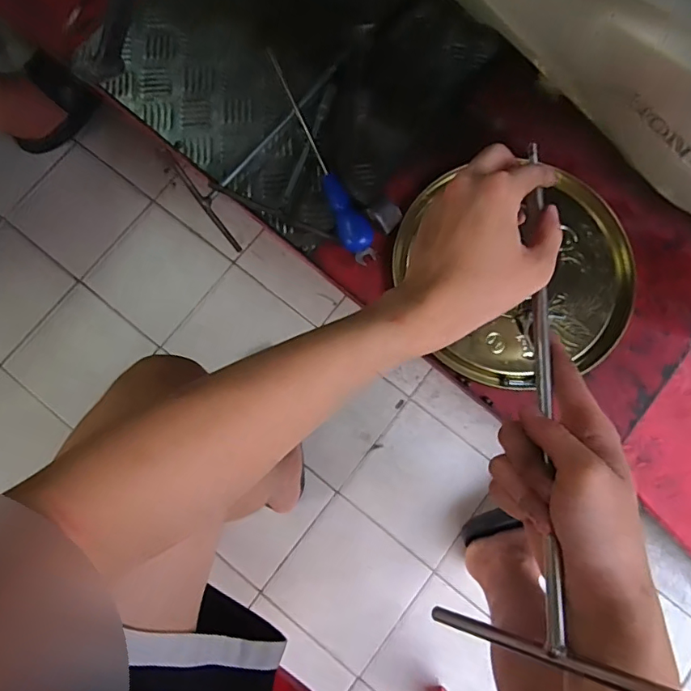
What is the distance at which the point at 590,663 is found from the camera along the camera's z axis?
273 mm

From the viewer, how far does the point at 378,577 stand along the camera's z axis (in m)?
0.817

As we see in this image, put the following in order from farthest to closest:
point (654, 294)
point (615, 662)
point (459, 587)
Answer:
point (459, 587) → point (654, 294) → point (615, 662)

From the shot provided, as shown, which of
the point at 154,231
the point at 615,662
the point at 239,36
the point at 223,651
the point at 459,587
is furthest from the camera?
the point at 154,231

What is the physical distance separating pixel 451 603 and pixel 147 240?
81.3cm

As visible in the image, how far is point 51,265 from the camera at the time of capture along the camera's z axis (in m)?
0.916

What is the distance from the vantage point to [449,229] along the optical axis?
0.312m

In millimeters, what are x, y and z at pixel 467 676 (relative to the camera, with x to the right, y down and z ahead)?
(181, 492, 742)

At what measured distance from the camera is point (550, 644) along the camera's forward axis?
0.284 m

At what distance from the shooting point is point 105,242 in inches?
36.53

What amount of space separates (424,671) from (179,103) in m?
0.877

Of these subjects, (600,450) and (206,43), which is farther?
(206,43)

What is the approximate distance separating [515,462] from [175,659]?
275 millimetres

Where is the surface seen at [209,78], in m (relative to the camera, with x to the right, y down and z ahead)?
(-0.168, -0.331, 0.619)

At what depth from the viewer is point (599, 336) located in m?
0.544

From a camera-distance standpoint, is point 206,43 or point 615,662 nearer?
point 615,662

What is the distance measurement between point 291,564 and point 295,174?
60.7 centimetres

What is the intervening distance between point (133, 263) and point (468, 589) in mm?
794

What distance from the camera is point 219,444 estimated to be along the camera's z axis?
0.274 metres

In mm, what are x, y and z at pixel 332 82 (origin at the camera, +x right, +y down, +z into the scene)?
(-16, -321, 607)

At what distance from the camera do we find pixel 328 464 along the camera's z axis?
2.771 ft

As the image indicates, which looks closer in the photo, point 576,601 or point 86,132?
point 576,601

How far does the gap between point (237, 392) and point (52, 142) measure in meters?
0.918
